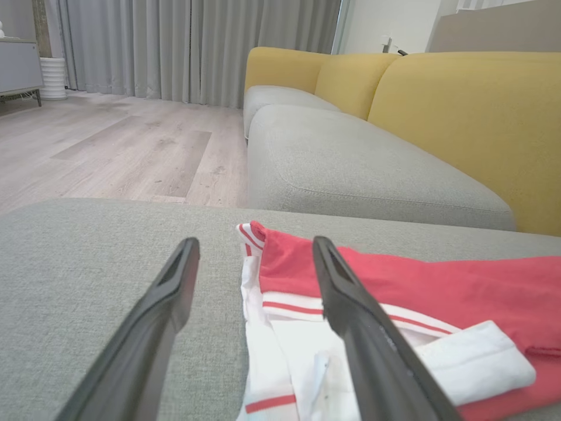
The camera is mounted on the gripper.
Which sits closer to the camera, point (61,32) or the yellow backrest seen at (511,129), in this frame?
The yellow backrest seen at (511,129)
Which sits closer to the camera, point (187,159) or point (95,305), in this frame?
Point (95,305)
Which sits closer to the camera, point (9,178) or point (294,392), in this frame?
Point (294,392)
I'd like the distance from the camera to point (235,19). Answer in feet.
~10.1 ft
